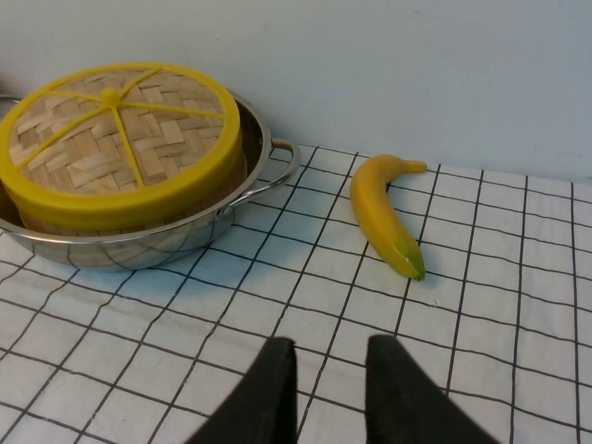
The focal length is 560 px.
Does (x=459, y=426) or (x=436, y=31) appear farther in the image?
(x=436, y=31)

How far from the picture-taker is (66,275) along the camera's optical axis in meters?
0.517

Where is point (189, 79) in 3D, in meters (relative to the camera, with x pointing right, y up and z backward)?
(-0.107, 0.144, -0.572)

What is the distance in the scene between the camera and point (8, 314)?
0.486 metres

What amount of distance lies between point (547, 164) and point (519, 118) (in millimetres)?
68

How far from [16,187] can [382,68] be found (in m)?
0.364

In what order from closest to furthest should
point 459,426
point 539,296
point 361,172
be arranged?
1. point 459,426
2. point 539,296
3. point 361,172

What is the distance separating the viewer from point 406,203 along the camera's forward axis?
58.6 cm

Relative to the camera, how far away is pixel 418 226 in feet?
1.837

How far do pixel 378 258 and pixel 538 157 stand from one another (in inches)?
8.88

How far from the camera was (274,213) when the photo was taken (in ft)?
1.897

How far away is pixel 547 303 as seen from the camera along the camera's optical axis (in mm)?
481

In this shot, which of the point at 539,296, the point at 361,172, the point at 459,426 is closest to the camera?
the point at 459,426

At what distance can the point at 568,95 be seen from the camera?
55.0cm

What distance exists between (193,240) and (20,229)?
0.448 ft

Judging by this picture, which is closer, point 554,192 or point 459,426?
point 459,426

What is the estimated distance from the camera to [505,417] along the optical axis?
40.2cm

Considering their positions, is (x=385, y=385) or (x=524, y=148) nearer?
(x=385, y=385)

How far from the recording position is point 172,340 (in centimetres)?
46.0

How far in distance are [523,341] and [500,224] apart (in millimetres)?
146

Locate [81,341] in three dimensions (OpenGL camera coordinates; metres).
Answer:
(-0.175, -0.097, -0.462)

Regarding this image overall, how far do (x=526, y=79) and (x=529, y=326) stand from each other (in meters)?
0.246

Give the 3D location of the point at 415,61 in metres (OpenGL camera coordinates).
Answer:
(0.121, 0.162, -0.568)
